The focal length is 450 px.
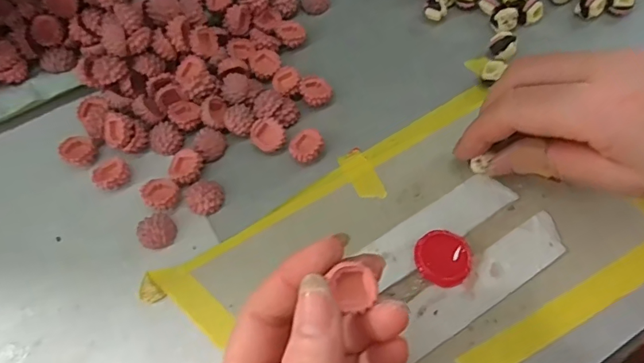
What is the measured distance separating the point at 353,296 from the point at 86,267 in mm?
156

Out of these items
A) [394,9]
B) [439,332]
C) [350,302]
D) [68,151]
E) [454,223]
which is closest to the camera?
[350,302]

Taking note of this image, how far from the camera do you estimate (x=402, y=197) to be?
0.256 metres

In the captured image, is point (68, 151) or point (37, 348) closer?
point (37, 348)

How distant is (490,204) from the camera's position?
0.814 ft

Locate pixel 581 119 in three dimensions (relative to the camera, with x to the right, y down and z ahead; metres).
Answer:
(0.111, -0.026, 0.194)

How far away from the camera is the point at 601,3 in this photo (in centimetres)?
29.7

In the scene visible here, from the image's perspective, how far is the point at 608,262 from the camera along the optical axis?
0.230 metres

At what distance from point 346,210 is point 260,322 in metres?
0.093

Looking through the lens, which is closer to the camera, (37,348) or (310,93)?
(37,348)

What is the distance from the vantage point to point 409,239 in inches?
9.44

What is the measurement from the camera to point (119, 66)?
0.272 meters

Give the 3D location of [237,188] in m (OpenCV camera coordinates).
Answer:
(-0.049, 0.004, 0.266)

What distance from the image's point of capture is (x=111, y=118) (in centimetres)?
26.8

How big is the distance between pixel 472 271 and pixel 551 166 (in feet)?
0.213

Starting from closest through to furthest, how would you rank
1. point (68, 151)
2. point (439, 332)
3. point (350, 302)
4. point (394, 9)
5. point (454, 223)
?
point (350, 302), point (439, 332), point (454, 223), point (68, 151), point (394, 9)

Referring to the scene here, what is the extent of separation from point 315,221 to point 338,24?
15.0 centimetres

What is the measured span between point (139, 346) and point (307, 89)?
16.9 centimetres

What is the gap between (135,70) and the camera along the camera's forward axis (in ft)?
0.912

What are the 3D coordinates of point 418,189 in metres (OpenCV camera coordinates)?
(0.055, 0.004, 0.257)

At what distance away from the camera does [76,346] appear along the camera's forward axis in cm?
22.6

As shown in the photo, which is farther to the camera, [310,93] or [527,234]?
[310,93]

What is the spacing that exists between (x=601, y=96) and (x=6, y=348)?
0.300 metres
